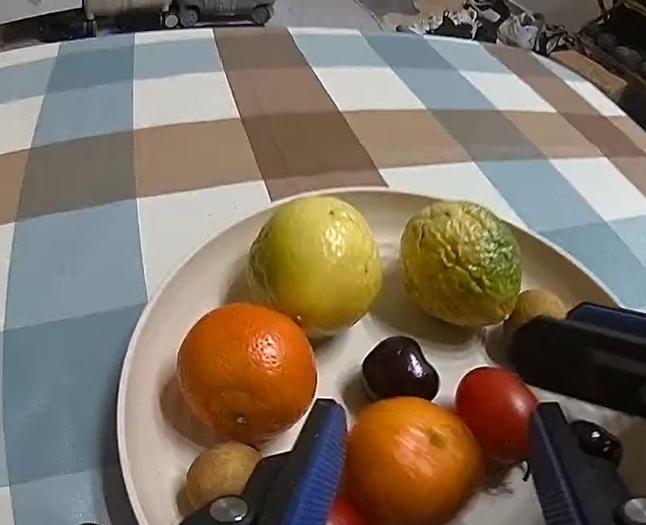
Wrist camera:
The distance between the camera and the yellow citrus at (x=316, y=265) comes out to 158 mm.
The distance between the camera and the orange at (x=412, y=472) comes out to 119 mm.
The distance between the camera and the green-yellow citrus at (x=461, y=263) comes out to 173 mm.
